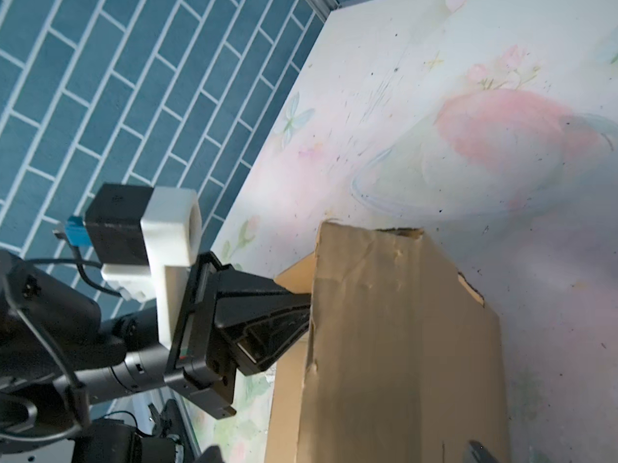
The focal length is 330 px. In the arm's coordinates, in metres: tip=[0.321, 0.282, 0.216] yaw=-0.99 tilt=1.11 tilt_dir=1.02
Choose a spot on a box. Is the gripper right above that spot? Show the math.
Box: at (390, 385)
Going straight down, the gripper lands at: (388, 460)
Offset right in the image ~ 0.002 m
Offset up in the image ~ 0.023 m
Image right, in the arm's axes = (cos(yaw), sin(yaw)) = (cos(-0.99), sin(-0.99)) = (0.549, -0.836)
Image up, in the arm's axes = (-sin(yaw), cos(yaw)) = (0.836, 0.549)
Move = offset right * image right + offset up * image up = 0.002 * (0.549, -0.836) + 0.023 * (0.836, 0.549) = (0.020, 0.011) m
New position = tip + move = (0.321, 0.282) + (0.020, 0.011) = (0.341, 0.293) m
Distance to move = sqrt(0.020**2 + 0.011**2) = 0.023 m
Lined up (within 0.02 m)? 0.023 >= 0.02, so no
